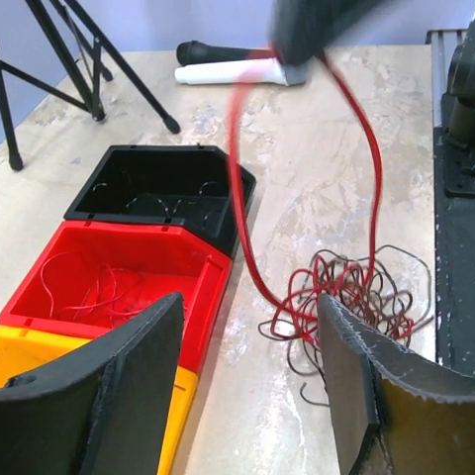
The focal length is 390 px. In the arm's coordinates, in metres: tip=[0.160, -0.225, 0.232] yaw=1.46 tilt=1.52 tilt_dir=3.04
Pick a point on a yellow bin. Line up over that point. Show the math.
Yellow bin: at (10, 351)
Spot straight below the gripper: (304, 436)
Gap right in the picture ≈ -0.253 m
Gap up in the picture ≈ 0.064 m
Picture right, in the arm's axes = (cos(yaw), sin(yaw)) = (cos(1.46), sin(1.46)) = (0.111, 0.994)
Picture up, in the arm's axes = (-sin(yaw), cos(yaw)) = (-0.994, 0.111)
Move = gap right × picture right + gap up × picture up = -0.253 × (0.111, 0.994) + 0.064 × (-0.994, 0.111) = (-0.092, -0.244) m
New position = tip + move = (0.160, -0.225) + (-0.092, -0.244) = (0.068, -0.469) m
Length of the move = √((-0.092)² + (-0.244)²) = 0.261 m
Lined up already (within 0.02 m)? 0.261 ≥ 0.02, so no
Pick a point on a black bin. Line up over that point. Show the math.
Black bin: at (142, 183)
Spot straight below the gripper: (304, 436)
Gap right in the picture ≈ -0.188 m
Gap up in the picture ≈ 0.297 m
Picture right, in the arm's axes = (cos(yaw), sin(yaw)) = (cos(1.46), sin(1.46)) = (0.111, 0.994)
Picture up, in the arm's axes = (-sin(yaw), cos(yaw)) = (-0.994, 0.111)
Move = gap right × picture right + gap up × picture up = -0.188 × (0.111, 0.994) + 0.297 × (-0.994, 0.111) = (-0.316, -0.154) m
New position = tip + move = (0.160, -0.225) + (-0.316, -0.154) = (-0.156, -0.379) m
Length of the move = √((-0.316)² + (-0.154)²) = 0.352 m
Lined up already (within 0.02 m)? 0.352 ≥ 0.02, so no
